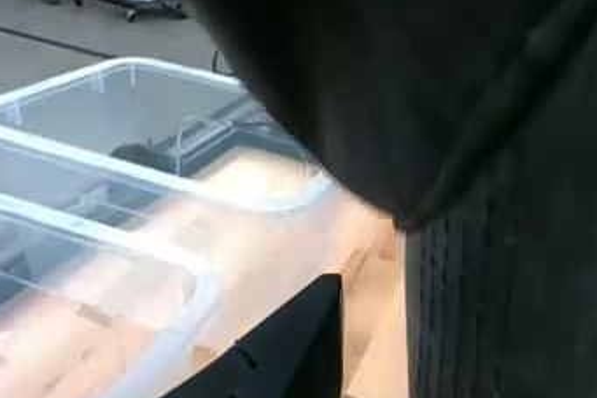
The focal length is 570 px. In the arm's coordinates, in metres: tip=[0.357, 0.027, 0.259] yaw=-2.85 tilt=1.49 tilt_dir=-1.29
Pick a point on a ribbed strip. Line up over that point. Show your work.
Ribbed strip: pixel (519, 323)
Spot straight below the gripper: below the picture
Offset right in the picture: about 0.002 m
Offset up in the picture: about -0.036 m (as if seen from straight overhead; perspective puts the point's pixel above the landing spot)
Picture right, in the arm's axes = (cos(yaw), sin(yaw)) = (cos(-2.85), sin(-2.85)) = (-0.958, -0.287)
Picture up, in the arm's axes = (-sin(yaw), cos(yaw)) = (0.287, -0.958)
Move = offset right * picture right + offset up * picture up = 0.002 * (-0.958, -0.287) + (-0.036) * (0.287, -0.958) = (-0.012, 0.034) m
New position = tip + move = (0.357, 0.027) + (-0.012, 0.034) = (0.345, 0.061) m
Distance to move = sqrt((-0.012)^2 + 0.034^2) = 0.036 m
Lined up before moving (within 0.02 m)? 0.036 >= 0.02, so no
